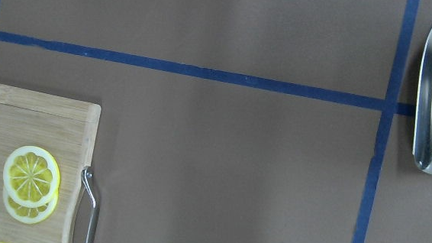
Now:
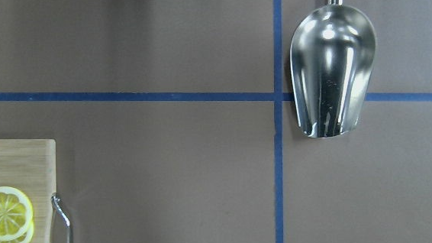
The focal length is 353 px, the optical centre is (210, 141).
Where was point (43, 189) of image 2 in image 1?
[75, 159]
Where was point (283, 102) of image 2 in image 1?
[395, 116]
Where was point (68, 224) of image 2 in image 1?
[94, 205]
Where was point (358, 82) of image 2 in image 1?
out of view
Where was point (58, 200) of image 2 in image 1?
[89, 176]
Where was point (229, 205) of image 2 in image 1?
[288, 234]
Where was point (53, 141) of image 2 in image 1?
[97, 107]
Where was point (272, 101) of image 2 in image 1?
[379, 110]
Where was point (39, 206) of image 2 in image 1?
[67, 178]
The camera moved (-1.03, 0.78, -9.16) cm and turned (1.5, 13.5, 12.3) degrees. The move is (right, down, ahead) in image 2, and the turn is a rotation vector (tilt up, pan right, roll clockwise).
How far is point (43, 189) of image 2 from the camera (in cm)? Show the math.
Same point in image 1: (75, 159)
Lens distortion: small
Without the rotation = (75, 159) rotated by (-1.5, -13.5, -12.3) degrees = (-22, 213)
Disparity in x = -22 - 43 = -65 px
Pixels from centre = -22 - 210 = -232 px
Depth = (focal length * move right - pixels from centre * move ahead) / disparity = (353 * (-1.03) - (-232) * (-9.16)) / (-65) = (-363.59 - 2125.12) / (-65) = -2488.71 / (-65) = 38.3 cm
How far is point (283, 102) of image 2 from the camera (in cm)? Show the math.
Same point in image 1: (395, 116)
Lens distortion: small
Without the rotation = (395, 116) rotated by (-1.5, -13.5, -12.3) degrees = (292, 100)
Disparity in x = 292 - 283 = 9 px, too small to triangulate
Estimated depth ~ 41.7 cm
